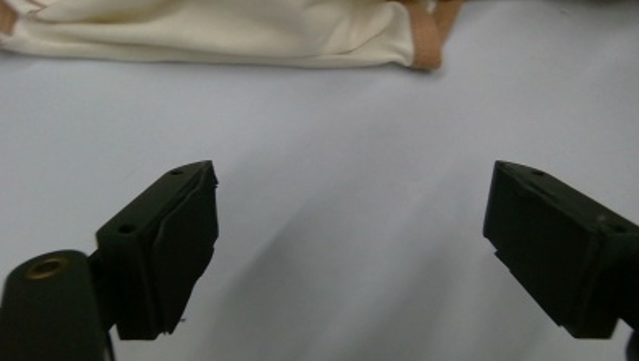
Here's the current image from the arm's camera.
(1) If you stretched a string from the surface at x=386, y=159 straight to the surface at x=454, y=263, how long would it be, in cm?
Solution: 4.4cm
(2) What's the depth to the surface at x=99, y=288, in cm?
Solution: 6.4cm
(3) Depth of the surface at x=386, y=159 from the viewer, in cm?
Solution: 13.4cm
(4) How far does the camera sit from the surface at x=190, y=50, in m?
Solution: 0.161m
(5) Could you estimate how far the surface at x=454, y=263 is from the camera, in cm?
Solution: 11.7cm
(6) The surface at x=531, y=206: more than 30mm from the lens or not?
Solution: yep
